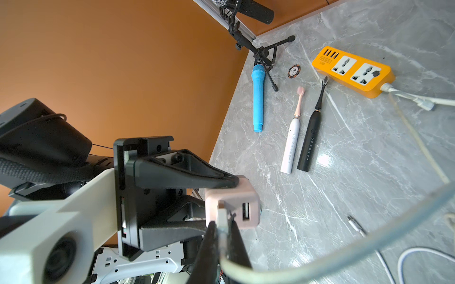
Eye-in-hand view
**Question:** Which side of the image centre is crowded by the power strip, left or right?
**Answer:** right

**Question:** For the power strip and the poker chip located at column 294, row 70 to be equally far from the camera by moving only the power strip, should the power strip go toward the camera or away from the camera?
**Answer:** away from the camera

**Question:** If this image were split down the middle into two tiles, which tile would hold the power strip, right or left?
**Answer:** right

